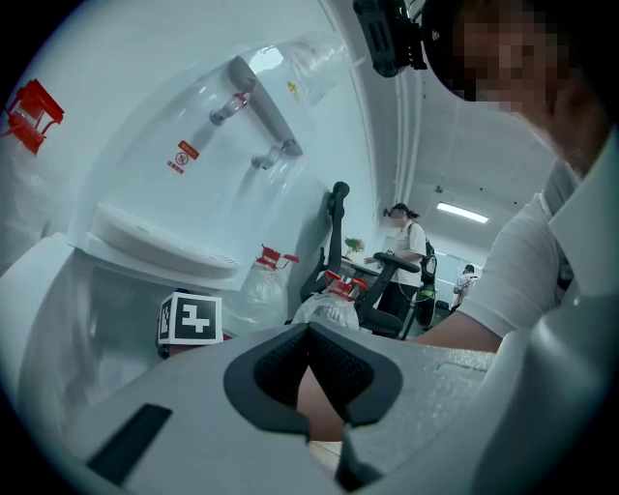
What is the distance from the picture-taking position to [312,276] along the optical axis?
34.66 inches

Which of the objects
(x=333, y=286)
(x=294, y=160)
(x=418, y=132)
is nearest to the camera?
(x=294, y=160)

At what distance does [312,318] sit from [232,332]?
0.840ft

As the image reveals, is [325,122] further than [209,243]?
Yes

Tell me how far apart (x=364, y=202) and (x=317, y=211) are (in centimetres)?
126.8

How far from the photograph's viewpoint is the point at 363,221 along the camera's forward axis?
217.1 centimetres

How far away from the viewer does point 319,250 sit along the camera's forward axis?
1.20 meters

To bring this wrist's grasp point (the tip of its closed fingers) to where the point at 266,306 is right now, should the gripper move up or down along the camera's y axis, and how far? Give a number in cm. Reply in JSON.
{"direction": "down", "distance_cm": 11.9}

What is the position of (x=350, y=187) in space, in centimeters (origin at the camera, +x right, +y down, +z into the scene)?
(42.7, -61.9, 141.8)

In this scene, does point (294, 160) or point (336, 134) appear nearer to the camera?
point (294, 160)

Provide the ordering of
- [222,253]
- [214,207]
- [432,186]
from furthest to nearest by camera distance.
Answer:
[432,186], [222,253], [214,207]

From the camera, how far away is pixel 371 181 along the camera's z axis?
209.9 centimetres

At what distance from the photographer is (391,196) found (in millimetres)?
3005

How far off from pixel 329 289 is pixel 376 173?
8.081ft

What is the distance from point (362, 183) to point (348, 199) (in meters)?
0.50

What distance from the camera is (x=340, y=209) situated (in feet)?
2.81

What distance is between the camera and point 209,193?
20.5cm

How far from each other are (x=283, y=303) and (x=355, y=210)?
5.102ft

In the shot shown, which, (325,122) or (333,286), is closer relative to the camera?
(333,286)

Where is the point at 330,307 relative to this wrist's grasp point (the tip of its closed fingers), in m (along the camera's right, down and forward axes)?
(0.064, 0.159, 0.370)

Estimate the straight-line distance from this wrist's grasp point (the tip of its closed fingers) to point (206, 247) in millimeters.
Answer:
224

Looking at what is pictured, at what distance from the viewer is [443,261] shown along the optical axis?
3466 millimetres

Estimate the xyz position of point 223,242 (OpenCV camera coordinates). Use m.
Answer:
(-0.159, -0.008, 0.248)

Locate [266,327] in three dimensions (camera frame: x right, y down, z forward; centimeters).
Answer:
(-12.6, 23.7, 38.6)

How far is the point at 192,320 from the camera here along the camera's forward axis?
138 mm

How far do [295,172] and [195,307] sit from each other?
32.6 cm

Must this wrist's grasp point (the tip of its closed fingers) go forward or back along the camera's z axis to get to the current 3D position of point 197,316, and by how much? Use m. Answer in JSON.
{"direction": "forward", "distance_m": 0.034}
